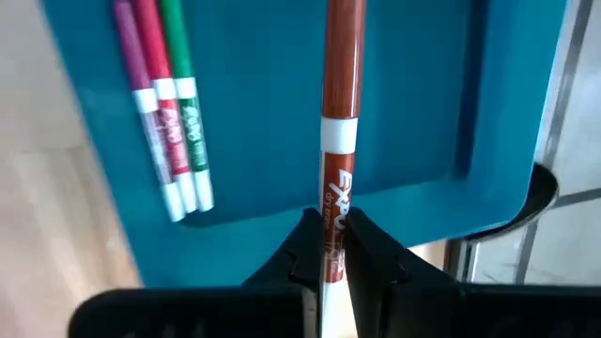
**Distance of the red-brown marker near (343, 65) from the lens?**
0.078 m.

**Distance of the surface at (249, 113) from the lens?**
0.206 m.

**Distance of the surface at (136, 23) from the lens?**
0.163 m.

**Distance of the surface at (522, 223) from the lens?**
0.257 m.

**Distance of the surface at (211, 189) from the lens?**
0.215 m.

